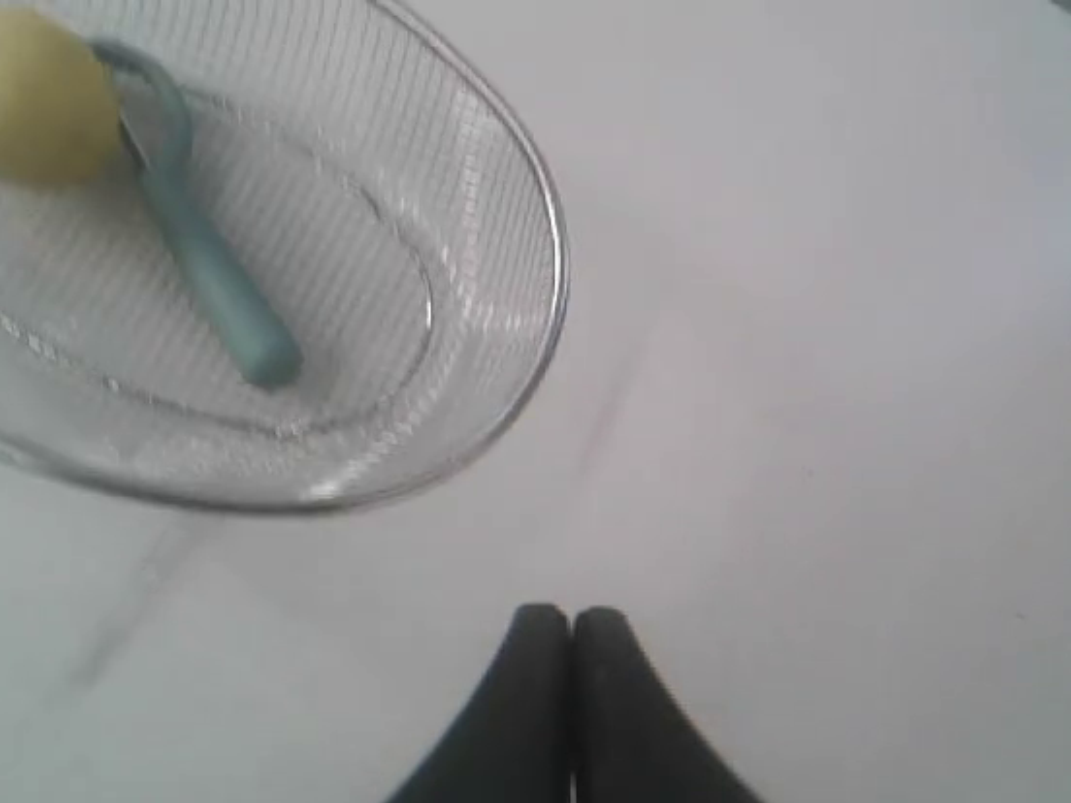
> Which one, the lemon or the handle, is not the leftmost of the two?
the handle
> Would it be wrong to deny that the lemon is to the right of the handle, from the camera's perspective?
no
